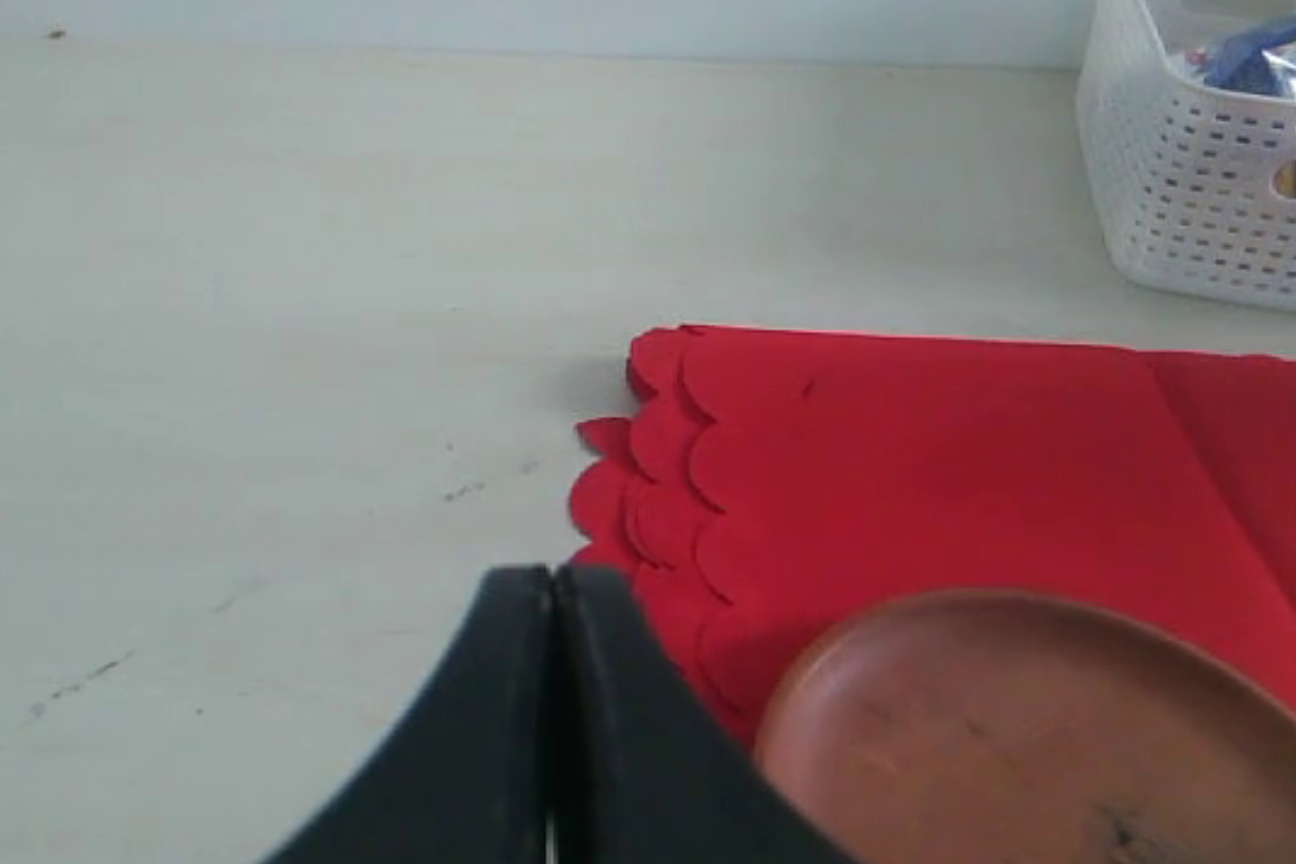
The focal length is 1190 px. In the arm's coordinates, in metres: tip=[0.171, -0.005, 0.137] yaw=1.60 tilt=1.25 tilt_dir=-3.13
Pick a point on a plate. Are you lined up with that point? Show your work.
Plate: at (1039, 777)
Spot straight below the gripper: below the picture
Error right in the picture ≈ 0.120 m
Error up in the picture ≈ 0.083 m
Picture right, in the arm's axes = (cos(yaw), sin(yaw)) = (cos(1.60), sin(1.60)) = (-0.029, 1.000)
Picture up, in the arm's axes = (-sin(yaw), cos(yaw)) = (-1.000, -0.029)
Move = error right · picture right + error up · picture up = 0.120 · (-0.029, 1.000) + 0.083 · (-1.000, -0.029) = (-0.086, 0.118) m
Target = tip + move = (0.171, -0.005) + (-0.086, 0.118) = (0.085, 0.113) m
Distance to move = √((-0.086)² + 0.118²) = 0.146 m
Lined up (within 0.02 m)? 0.146 ≥ 0.02, so no
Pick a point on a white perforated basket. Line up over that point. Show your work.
White perforated basket: at (1212, 124)
Spot straight below the gripper: below the picture
Error right in the picture ≈ 0.241 m
Error up in the picture ≈ 0.310 m
Picture right, in the arm's axes = (cos(yaw), sin(yaw)) = (cos(1.60), sin(1.60)) = (-0.029, 1.000)
Picture up, in the arm's axes = (-sin(yaw), cos(yaw)) = (-1.000, -0.029)
Move = error right · picture right + error up · picture up = 0.241 · (-0.029, 1.000) + 0.310 · (-1.000, -0.029) = (-0.317, 0.232) m
Target = tip + move = (0.171, -0.005) + (-0.317, 0.232) = (-0.146, 0.227) m
Distance to move = √((-0.317)² + 0.232²) = 0.393 m
Lined up before the move (within 0.02 m)? 0.393 ≥ 0.02, so no
